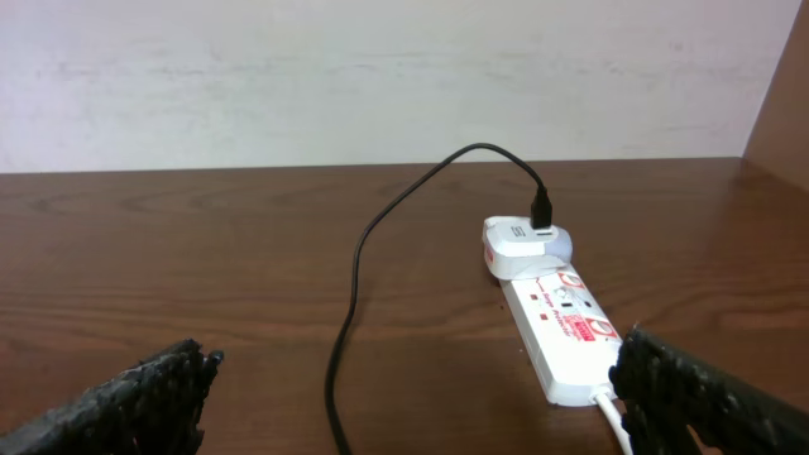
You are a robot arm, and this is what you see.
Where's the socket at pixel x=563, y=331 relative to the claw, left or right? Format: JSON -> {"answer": "right"}
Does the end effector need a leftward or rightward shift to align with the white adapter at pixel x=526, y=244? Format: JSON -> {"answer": "right"}
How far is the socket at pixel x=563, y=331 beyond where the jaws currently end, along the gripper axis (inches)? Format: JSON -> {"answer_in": 6.5}
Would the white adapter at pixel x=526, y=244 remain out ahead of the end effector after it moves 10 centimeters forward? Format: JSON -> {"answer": true}
